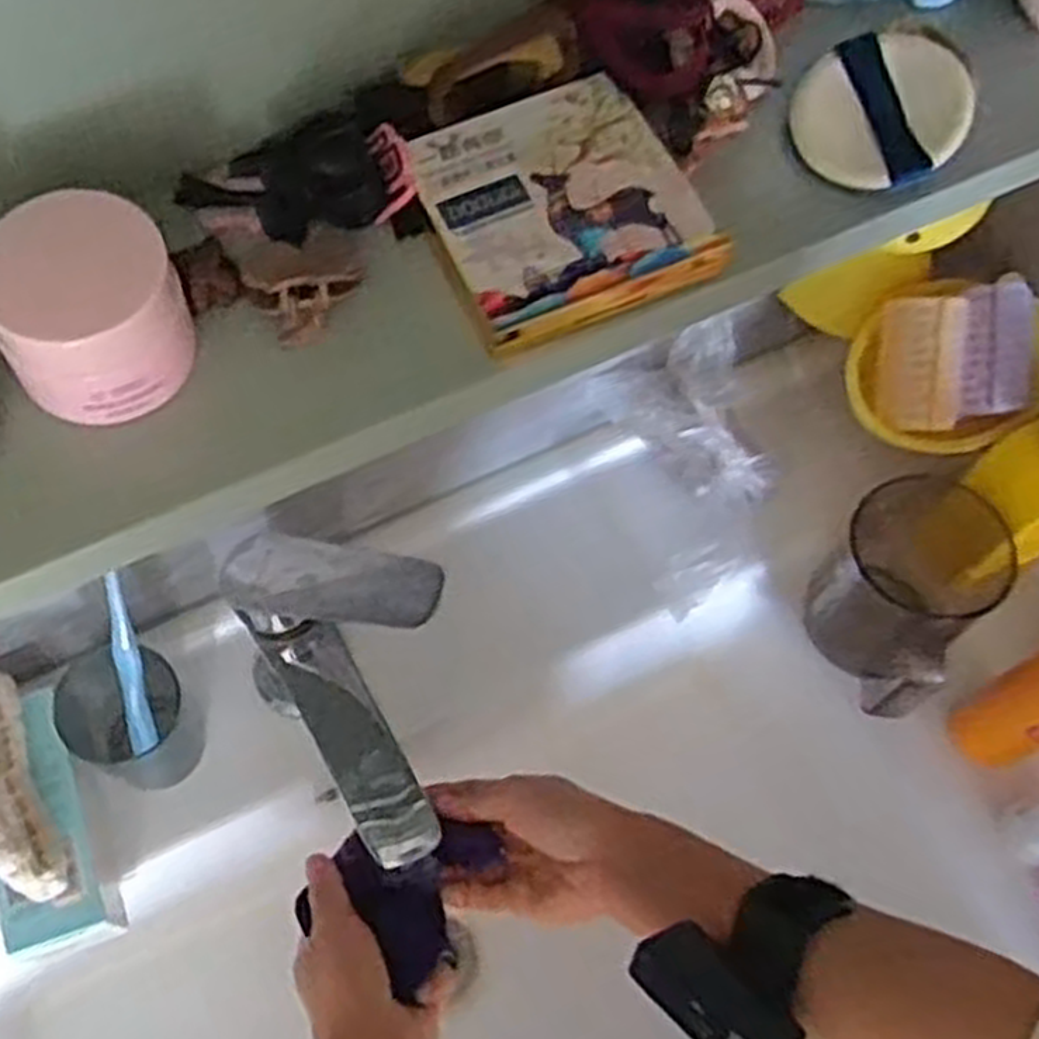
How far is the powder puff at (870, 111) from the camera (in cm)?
34.4
